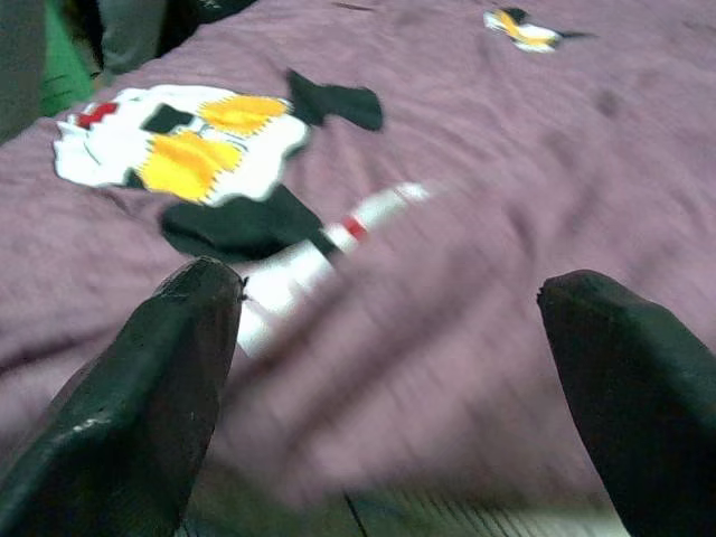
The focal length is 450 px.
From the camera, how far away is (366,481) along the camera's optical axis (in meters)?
0.139

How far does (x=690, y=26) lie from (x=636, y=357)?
2.177 feet

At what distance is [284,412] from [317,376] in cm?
1.4

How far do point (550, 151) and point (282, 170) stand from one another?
0.159m

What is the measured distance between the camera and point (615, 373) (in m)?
0.074

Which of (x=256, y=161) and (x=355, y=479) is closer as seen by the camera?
(x=355, y=479)

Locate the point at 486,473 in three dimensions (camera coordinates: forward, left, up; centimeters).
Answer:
(14.6, -4.2, -6.7)

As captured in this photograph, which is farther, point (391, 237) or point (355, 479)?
point (391, 237)

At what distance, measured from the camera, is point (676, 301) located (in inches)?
6.31

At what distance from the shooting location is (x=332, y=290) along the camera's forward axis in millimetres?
150

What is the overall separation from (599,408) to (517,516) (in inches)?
4.30

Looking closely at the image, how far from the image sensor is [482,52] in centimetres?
46.4

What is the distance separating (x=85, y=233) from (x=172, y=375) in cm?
19.3

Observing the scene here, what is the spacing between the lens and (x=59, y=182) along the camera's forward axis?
0.274 metres

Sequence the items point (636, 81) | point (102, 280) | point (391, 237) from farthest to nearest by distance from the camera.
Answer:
point (636, 81), point (102, 280), point (391, 237)

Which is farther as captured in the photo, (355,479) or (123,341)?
(355,479)

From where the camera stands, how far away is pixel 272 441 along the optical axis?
135 millimetres

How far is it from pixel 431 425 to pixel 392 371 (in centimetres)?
2.0

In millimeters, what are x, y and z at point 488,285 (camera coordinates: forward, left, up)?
(159, -46, -7)

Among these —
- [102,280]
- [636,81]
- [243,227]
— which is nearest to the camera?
[102,280]

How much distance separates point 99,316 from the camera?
0.176 m

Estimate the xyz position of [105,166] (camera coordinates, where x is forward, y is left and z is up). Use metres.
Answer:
(0.294, 0.161, 0.064)

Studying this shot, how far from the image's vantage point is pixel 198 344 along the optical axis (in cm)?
7.3
